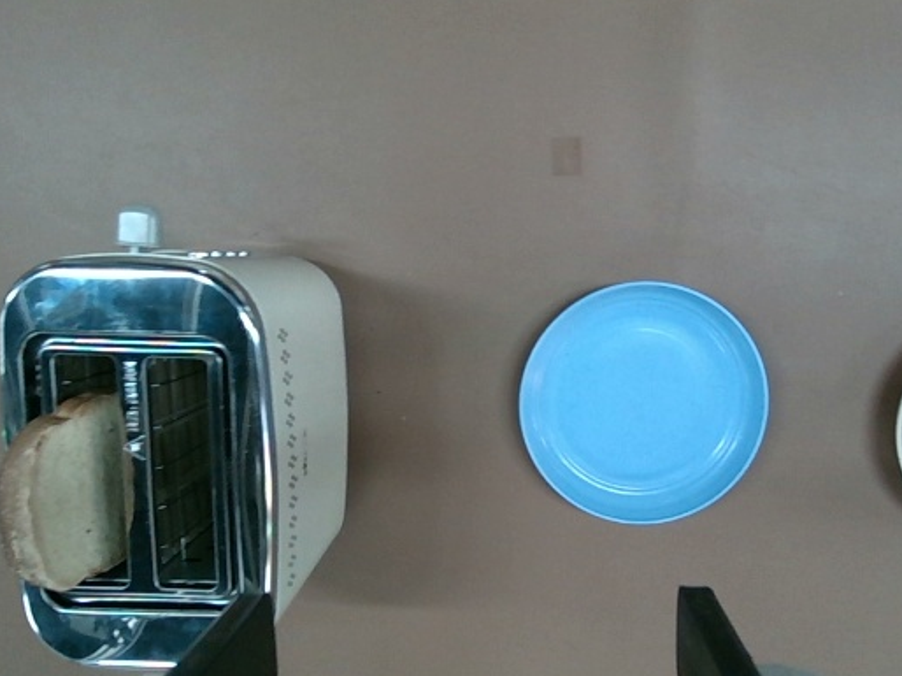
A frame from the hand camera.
<question>I need the approach-axis distance from the fingertips to the toaster at (290, 431). Measure in mm. Digits only.</question>
<answer>250</answer>
<question>right of the claw: the toaster at (290, 431)? True or false?</question>
<answer>false</answer>
